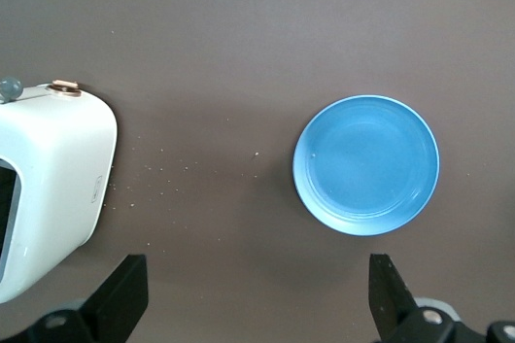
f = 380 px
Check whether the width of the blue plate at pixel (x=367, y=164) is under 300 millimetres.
Yes
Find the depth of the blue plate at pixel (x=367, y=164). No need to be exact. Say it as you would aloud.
Five hundred thirty-three millimetres
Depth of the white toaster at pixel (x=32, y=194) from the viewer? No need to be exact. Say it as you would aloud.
Three hundred seventy-eight millimetres
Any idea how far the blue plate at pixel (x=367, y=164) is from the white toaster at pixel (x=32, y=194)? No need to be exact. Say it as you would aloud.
Four hundred five millimetres
